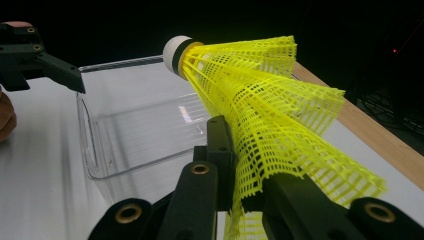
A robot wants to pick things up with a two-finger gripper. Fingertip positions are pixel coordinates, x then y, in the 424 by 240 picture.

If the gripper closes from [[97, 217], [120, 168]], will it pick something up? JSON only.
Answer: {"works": true}

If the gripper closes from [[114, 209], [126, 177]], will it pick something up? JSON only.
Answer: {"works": true}

